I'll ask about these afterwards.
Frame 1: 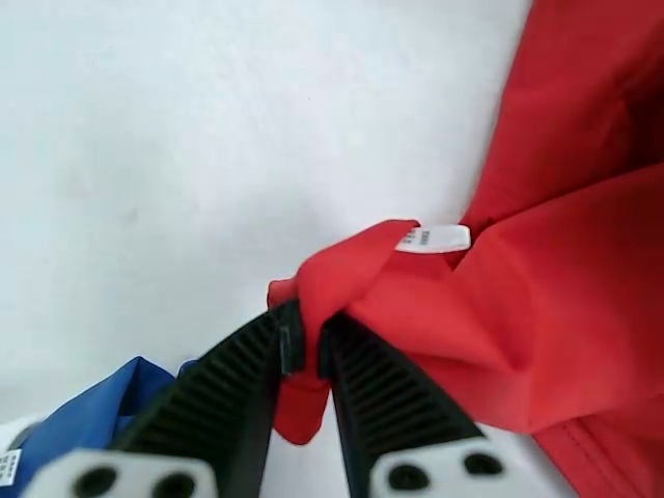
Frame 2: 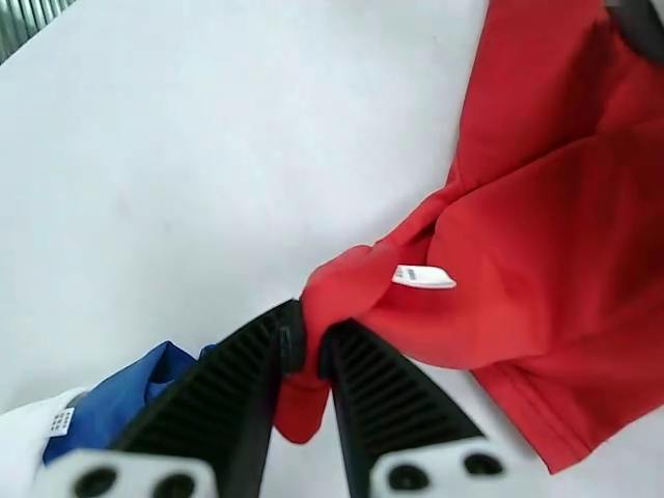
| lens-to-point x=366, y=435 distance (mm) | 87 |
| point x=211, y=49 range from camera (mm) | 298 |
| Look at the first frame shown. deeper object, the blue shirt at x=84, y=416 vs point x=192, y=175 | point x=192, y=175 |
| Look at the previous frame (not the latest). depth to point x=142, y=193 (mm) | 238 |
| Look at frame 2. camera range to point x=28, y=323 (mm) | 342 |
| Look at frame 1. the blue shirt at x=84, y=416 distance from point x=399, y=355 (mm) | 154 |
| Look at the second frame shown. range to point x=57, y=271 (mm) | 334 |
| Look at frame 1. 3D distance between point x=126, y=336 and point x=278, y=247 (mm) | 99 |
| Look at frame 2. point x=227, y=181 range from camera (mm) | 288 |
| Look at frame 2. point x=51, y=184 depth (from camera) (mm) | 342 |
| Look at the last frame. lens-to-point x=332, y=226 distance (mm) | 261 |
